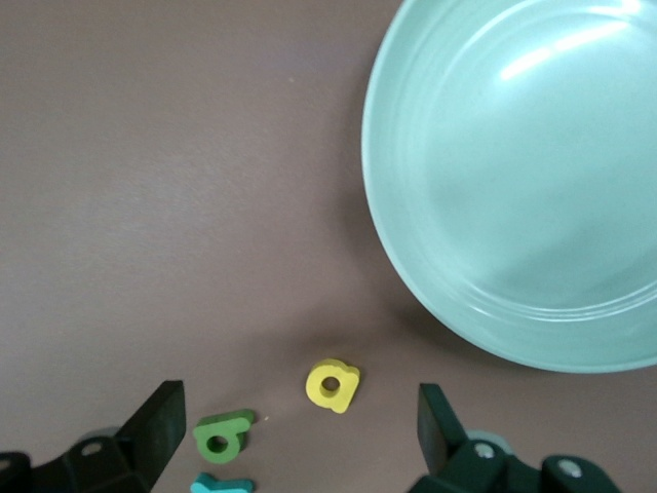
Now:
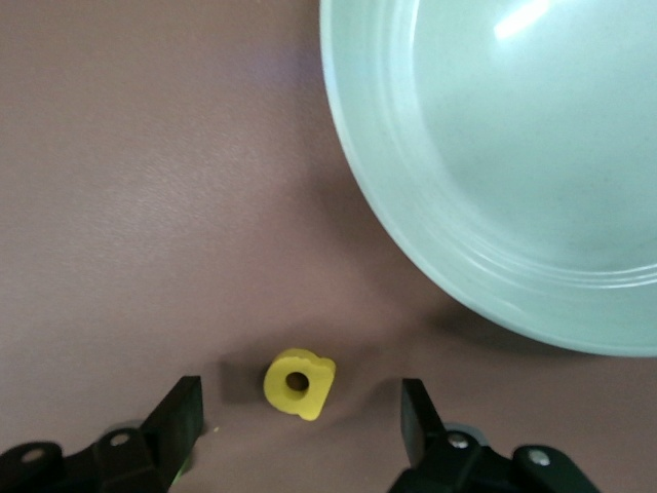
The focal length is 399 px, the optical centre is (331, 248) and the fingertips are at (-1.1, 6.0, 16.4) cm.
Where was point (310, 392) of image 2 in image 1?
[340, 392]
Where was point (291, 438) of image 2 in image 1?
[325, 427]
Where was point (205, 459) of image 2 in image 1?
[257, 442]
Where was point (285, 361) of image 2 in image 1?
[323, 368]
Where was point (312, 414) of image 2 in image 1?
[342, 408]
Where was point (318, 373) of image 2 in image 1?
[347, 378]
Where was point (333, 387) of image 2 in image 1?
[357, 388]
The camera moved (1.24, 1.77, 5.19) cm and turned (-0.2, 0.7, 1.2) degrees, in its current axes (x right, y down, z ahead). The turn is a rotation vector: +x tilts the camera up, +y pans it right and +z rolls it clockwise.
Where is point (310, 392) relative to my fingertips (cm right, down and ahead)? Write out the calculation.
Match in image 1: (340, 392)
Lens distortion: small
Corrected for the turn = (340, 392) rotated by (0.2, -0.7, -1.2) degrees = (338, 390)
Disparity in x = 338 - 310 = 28 px
Pixels from centre = 338 - 331 = 7 px
Depth = (focal length · move right - pixels from centre · move ahead) / disparity = (399 · 1.24 - 7 · 5.19) / 28 = (494.76 - 36.33) / 28 = 458.43 / 28 = 16.4 cm
Right of the camera = (x - centre x) · depth / focal length = (310 - 331) · 16.4 / 399 = -0.9 cm
Down from the camera = (y - centre y) · depth / focal length = (392 - 248) · 16.4 / 399 = 5.9 cm
Offset = (right, down, depth) - fingertips = (-0.9, 5.9, 16.4) - (-1.1, 6.0, 16.4) = (0.2, -0.1, 0.0) cm
Would the fingertips close on that exact spot? yes
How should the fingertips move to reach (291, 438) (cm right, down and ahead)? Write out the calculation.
Match in image 1: (325, 427)
Lens distortion: small
Corrected for the turn = (325, 427) rotated by (0.2, -0.7, -1.2) degrees = (324, 426)
Disparity in x = 324 - 291 = 33 px
Pixels from centre = 324 - 331 = -7 px
Depth = (focal length · move right - pixels from centre · move ahead) / disparity = (399 · 1.24 - (-7) · 5.19) / 33 = (494.76 - (-36.33)) / 33 = 531.09 / 33 = 16.1 cm
Right of the camera = (x - centre x) · depth / focal length = (291 - 331) · 16.1 / 399 = -1.6 cm
Down from the camera = (y - centre y) · depth / focal length = (438 - 248) · 16.1 / 399 = 7.7 cm
Offset = (right, down, depth) - fingertips = (-1.6, 7.7, 16.1) - (-1.1, 6.0, 16.4) = (-0.5, 1.7, -0.3) cm
Would the fingertips close on that exact spot? maybe
